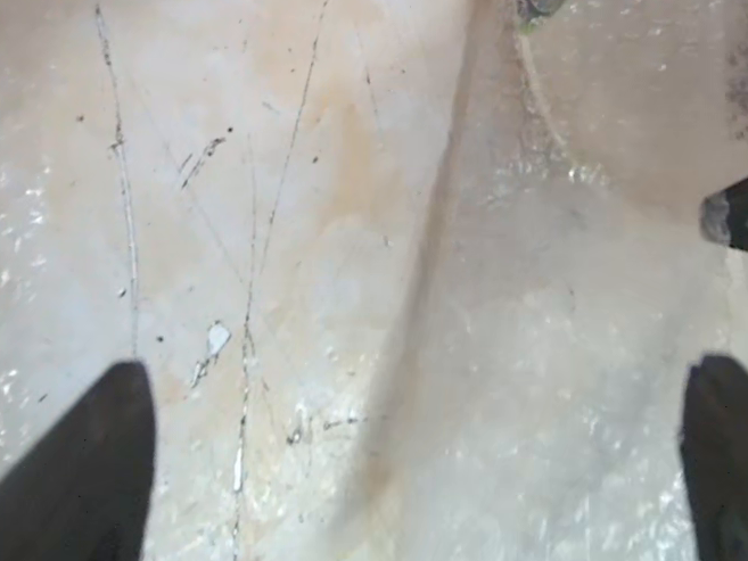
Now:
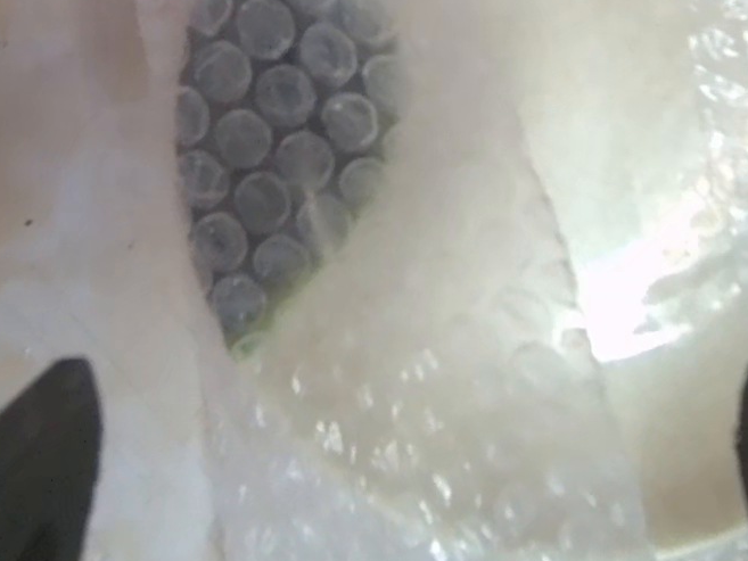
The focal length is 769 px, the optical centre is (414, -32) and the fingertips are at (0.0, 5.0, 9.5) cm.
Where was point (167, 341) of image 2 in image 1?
[449, 38]
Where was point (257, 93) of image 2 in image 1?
out of view
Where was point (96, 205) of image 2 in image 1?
out of view
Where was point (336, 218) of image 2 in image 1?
[553, 2]
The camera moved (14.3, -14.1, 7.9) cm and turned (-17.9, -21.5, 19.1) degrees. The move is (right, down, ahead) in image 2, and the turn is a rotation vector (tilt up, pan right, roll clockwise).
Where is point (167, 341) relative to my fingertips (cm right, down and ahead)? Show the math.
Match in image 1: (449, 38)
Lens distortion: small
With the camera's turn undone = (449, 38) rotated by (17.9, 21.5, -19.1) degrees = (741, -279)
Shift in y = -279 - 341 = -620 px
Pixels from centre = -279 - (-32) = -247 px
Depth = (focal length × move down - pixels from centre × move ahead) / shift = (769 × (-14.1) - (-247) × 7.9) / (-620) = (-10842.9 - (-1951.3)) / (-620) = -8891.6 / (-620) = 14.3 cm
Right of the camera ≈ -4.6 cm
Down from the camera ≈ 6.5 cm
From the fingertips = (right, down, depth) - fingertips = (-4.6, 6.5, 14.3) - (0.0, 5.0, 9.5) = (-4.6, 1.5, 4.8) cm
Is that point where the fingertips would close? no
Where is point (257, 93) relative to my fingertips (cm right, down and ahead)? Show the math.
Match in image 1: out of view, so can't triangulate
Estimated depth ≈ 14.7 cm
Right of the camera = (x - centre x) × depth / focal length = (257 - 414) × 14.7 / 769 = -3.0 cm
Down from the camera = (y - centre y) × depth / focal length = (93 - (-32)) × 14.7 / 769 = 2.4 cm
From the fingertips = (right, down, depth) - fingertips = (-3.0, 2.4, 14.7) - (0.0, 5.0, 9.5) = (-3.0, -2.6, 5.2) cm
Is that point where the fingertips would close? no
